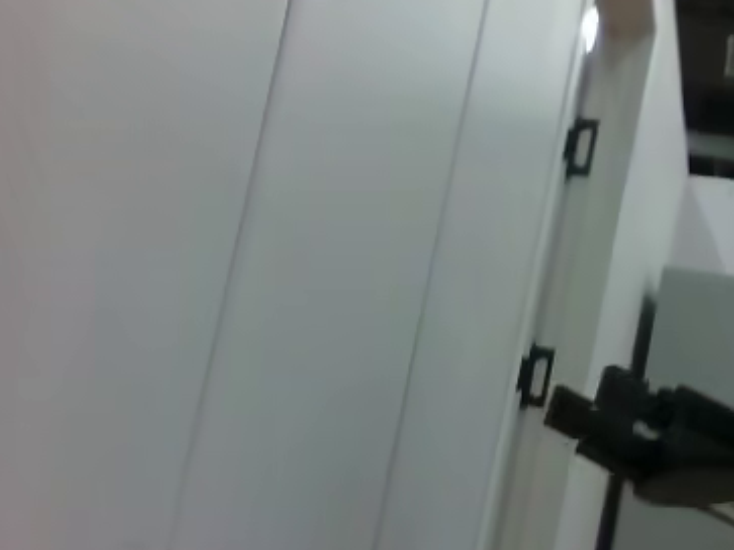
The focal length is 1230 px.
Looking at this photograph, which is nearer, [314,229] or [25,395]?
[25,395]

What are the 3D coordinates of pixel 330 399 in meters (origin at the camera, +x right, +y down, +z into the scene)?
(-0.025, 0.084, 0.829)

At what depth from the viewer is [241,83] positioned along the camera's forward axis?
0.660m

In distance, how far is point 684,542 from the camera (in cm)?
199.9

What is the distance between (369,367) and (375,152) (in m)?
0.155

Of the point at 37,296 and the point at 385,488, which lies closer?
the point at 37,296

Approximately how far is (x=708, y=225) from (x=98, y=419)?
1814mm

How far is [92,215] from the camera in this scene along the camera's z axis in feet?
1.818

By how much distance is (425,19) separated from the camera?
0.884 metres

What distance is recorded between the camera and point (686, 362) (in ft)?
6.627

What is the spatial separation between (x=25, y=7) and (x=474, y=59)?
0.537 m

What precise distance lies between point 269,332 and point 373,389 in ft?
0.600

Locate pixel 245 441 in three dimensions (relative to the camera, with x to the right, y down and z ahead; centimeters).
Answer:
(-7.1, 9.8, 72.2)

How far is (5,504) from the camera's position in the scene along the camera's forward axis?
525mm

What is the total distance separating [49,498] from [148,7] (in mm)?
226

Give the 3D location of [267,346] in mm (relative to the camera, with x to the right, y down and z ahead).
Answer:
(-59, 43, 732)

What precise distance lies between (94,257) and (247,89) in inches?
5.93

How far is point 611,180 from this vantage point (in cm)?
144.8

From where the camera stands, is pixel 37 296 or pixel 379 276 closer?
pixel 37 296

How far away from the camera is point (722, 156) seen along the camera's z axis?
122.44 inches

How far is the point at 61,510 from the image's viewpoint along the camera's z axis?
1.848 feet
